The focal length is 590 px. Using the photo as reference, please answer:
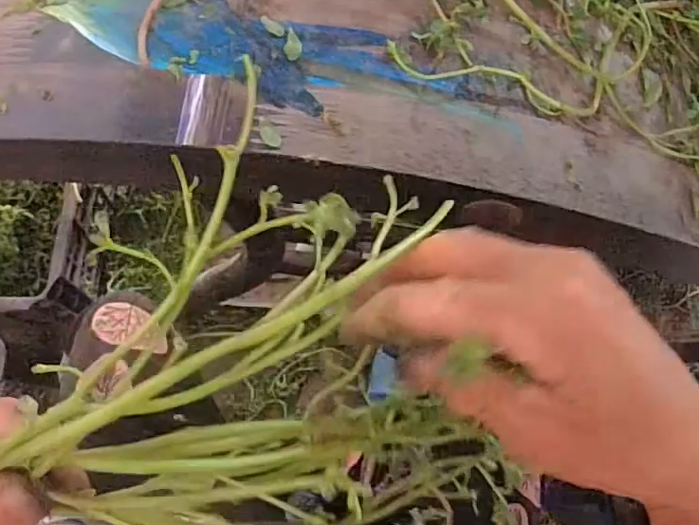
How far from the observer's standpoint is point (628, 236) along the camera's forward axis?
107.2 centimetres

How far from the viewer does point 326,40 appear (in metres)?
0.26

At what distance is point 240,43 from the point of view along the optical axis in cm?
25.1

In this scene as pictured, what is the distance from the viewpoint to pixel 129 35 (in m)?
0.24

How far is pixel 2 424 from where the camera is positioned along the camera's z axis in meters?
0.15

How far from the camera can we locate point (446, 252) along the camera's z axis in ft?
0.64

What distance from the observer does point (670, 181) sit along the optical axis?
26.5 centimetres

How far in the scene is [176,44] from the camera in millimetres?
248
